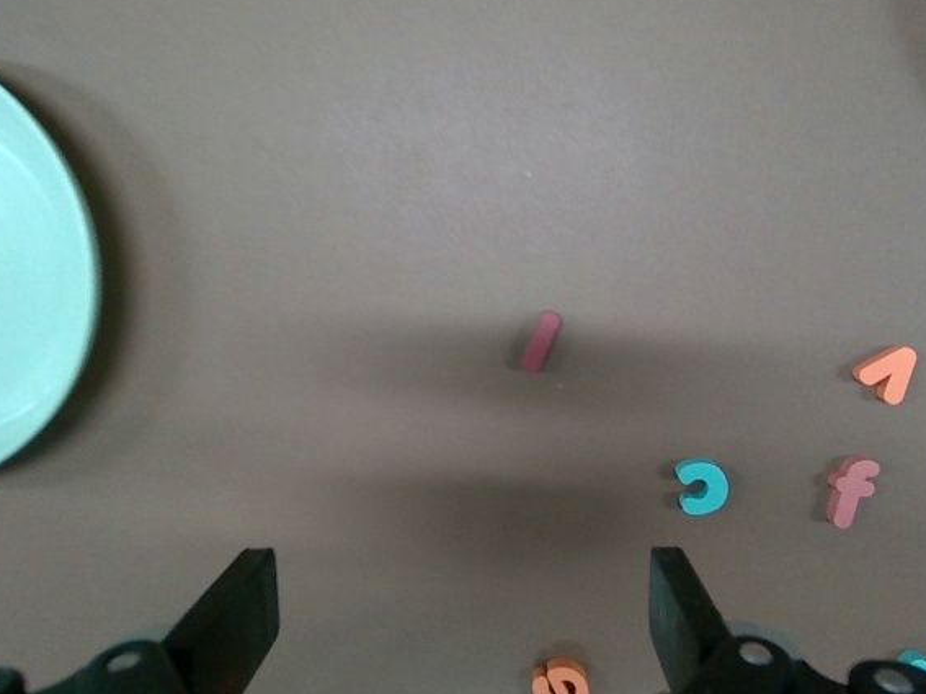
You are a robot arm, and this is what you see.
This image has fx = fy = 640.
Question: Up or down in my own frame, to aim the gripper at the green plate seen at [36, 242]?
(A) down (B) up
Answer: B

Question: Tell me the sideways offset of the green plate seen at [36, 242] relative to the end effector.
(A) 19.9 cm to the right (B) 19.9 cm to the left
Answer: B

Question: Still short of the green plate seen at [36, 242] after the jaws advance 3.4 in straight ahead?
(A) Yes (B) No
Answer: A

